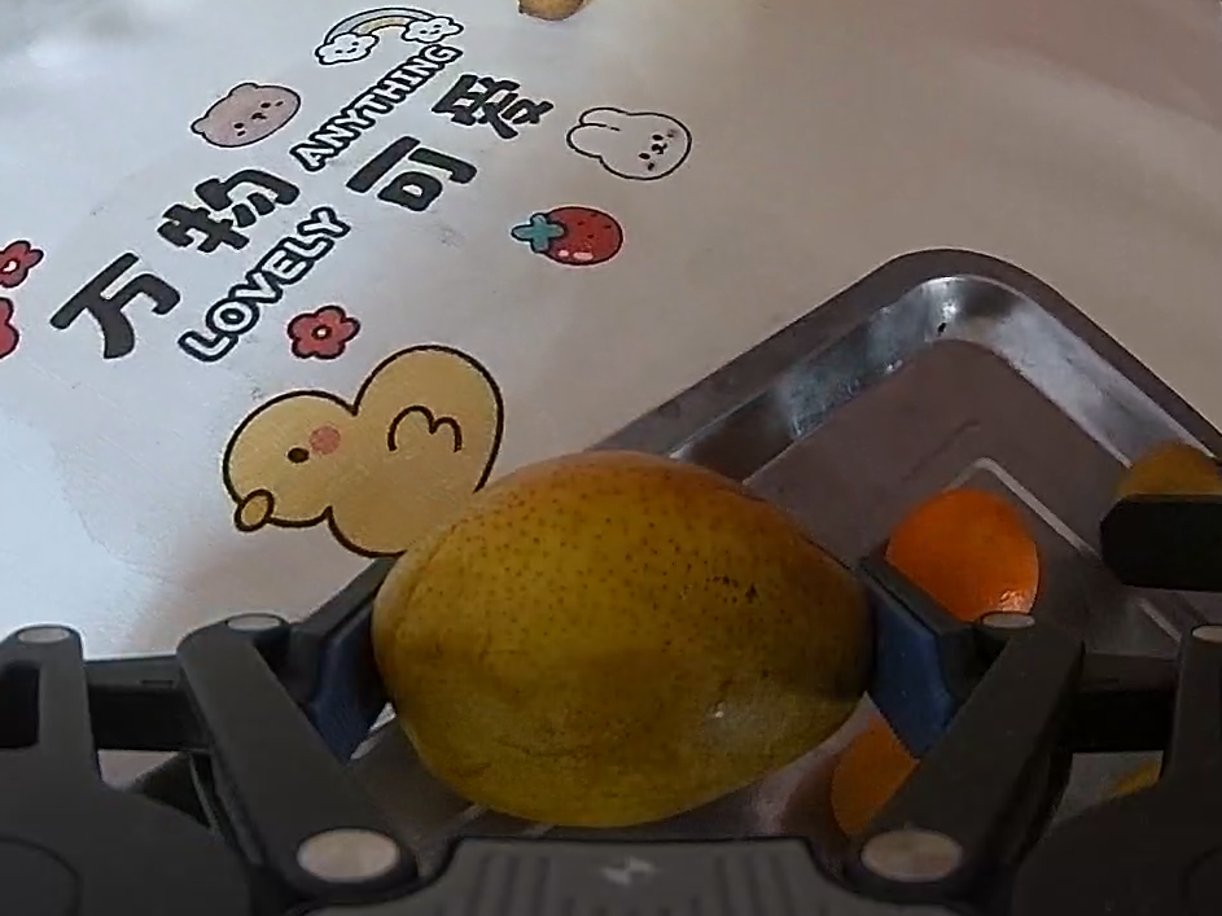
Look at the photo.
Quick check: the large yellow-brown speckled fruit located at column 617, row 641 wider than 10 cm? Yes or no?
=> no
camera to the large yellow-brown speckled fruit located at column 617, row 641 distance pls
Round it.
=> 10 cm
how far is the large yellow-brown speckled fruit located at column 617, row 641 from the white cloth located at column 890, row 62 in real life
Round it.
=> 33 cm
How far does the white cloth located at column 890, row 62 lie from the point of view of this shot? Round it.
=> 38 cm
